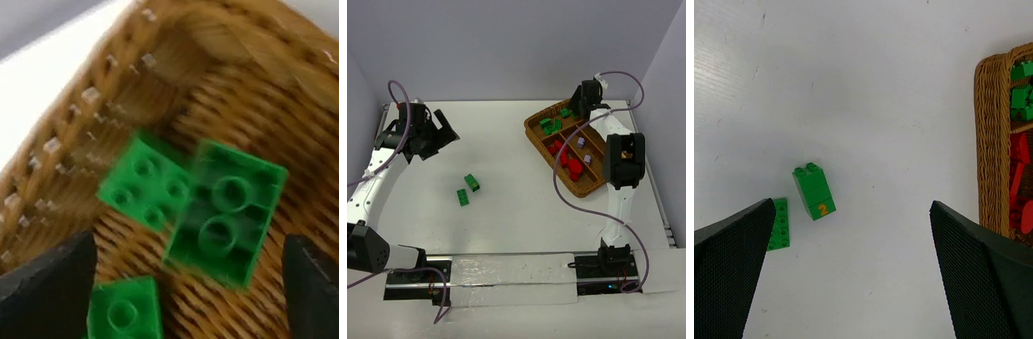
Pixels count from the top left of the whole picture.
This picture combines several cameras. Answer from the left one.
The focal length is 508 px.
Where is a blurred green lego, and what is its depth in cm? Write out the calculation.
Location: (227, 214)
Edge pixels: (187, 202), (267, 230)
Size in pixels = √((267 − 187)² + (230 − 202)²) = 85 px
Physical size ≈ 3.2 cm
Depth = focal length × physical size ÷ size in pixels = 508 × 3.2 ÷ 85 = 19.1 cm
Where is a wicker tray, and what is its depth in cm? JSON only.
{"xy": [41, 187], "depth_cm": 20.1}
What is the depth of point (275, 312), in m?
0.216
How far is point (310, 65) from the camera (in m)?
0.166
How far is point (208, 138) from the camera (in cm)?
22.6
